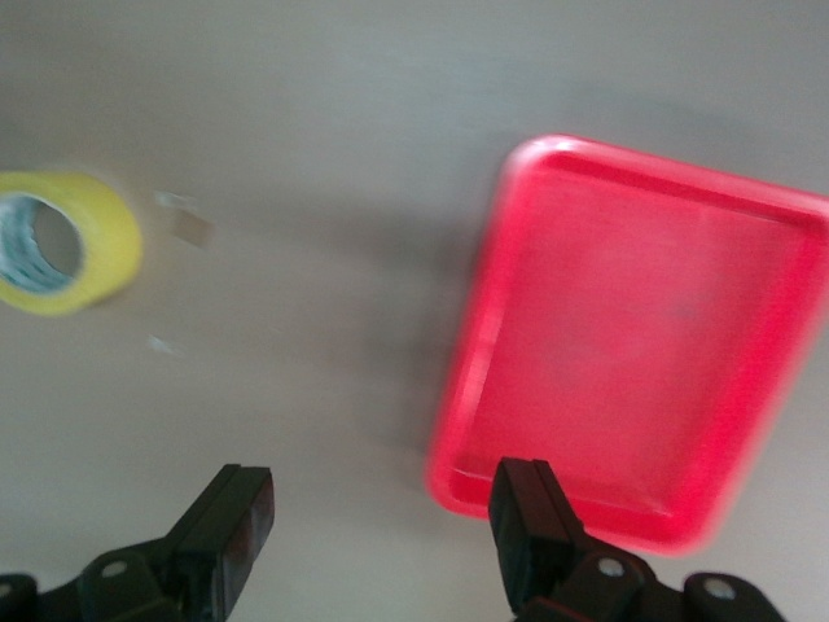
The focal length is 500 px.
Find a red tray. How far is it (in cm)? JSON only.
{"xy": [649, 294], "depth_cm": 41.6}
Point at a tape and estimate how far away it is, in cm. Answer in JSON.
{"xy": [33, 285], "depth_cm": 40.1}
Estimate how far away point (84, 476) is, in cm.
49.6
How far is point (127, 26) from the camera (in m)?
0.371
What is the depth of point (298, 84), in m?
0.379
